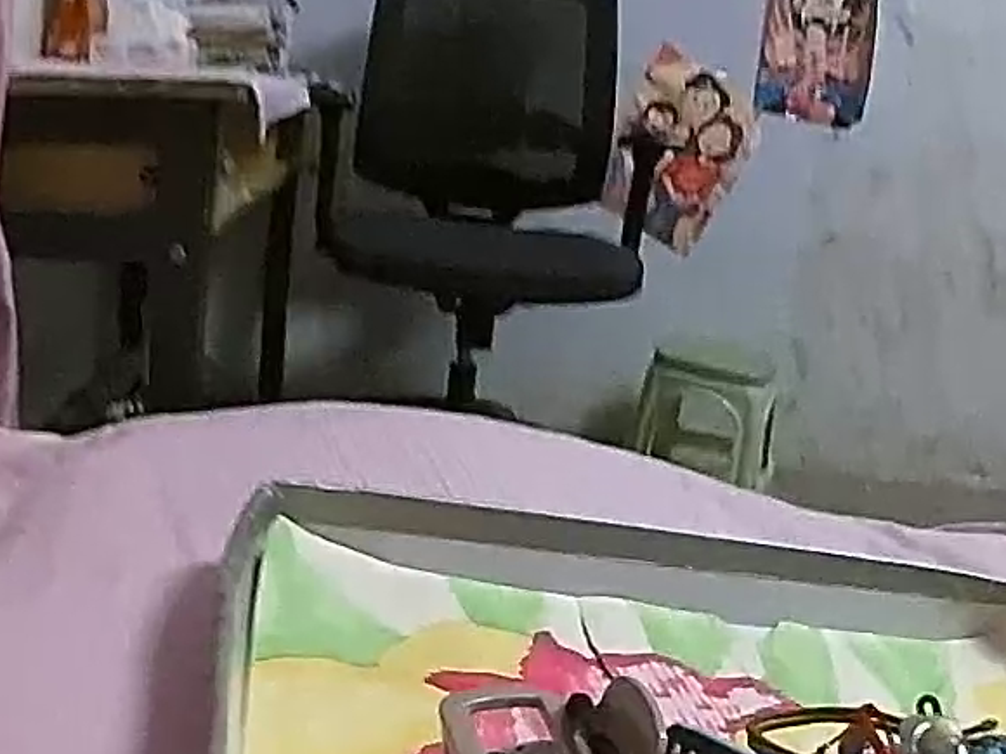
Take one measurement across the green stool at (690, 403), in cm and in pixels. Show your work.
Physical span ≈ 26.0 cm
Opposite edges: (642, 391), (774, 424)
Span in the image = sqrt((774 - 642)^2 + (424 - 391)^2) = 136 px
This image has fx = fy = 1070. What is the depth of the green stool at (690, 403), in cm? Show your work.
Depth = focal length * physical span / span in the image = 1070 * 26.0 / 136 = 204.6 cm
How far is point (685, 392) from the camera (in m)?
1.963
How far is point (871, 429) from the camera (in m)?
2.263
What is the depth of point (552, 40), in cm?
179.6
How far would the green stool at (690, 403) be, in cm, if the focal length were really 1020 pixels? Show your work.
Depth = focal length * physical span / span in the image = 1020 * 26.0 / 136 = 195.0 cm
